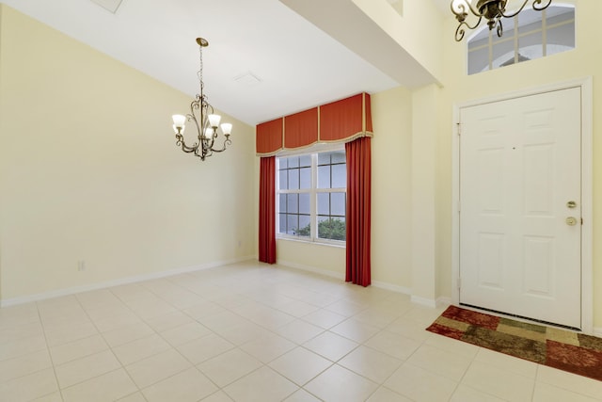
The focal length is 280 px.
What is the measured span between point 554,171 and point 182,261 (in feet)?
16.8

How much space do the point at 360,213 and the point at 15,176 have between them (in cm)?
438

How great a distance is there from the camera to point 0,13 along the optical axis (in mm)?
3266

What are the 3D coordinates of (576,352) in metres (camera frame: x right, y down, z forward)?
(2.20, 1.21, 2.24)

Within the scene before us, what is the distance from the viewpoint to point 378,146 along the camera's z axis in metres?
3.92

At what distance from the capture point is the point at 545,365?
208 centimetres

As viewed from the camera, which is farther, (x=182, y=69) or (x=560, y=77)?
(x=182, y=69)

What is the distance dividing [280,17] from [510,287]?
3.66m

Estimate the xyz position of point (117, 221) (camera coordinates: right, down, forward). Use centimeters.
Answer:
(-271, 31, 412)

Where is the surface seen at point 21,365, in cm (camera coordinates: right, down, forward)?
(-214, 126, 213)

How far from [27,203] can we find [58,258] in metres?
0.77

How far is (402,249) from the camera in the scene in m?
3.71

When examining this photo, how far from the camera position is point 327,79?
12.2ft

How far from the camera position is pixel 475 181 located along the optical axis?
3111 millimetres

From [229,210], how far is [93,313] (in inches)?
107

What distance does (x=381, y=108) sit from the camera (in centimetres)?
388

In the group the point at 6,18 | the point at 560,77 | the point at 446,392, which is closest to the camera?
the point at 446,392

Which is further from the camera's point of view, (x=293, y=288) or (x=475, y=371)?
(x=293, y=288)

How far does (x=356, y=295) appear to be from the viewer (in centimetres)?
365

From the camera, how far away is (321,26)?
2.23 metres

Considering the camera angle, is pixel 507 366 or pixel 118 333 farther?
pixel 118 333

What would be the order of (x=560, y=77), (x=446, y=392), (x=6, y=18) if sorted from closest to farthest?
(x=446, y=392), (x=560, y=77), (x=6, y=18)

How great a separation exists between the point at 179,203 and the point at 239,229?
1308 millimetres
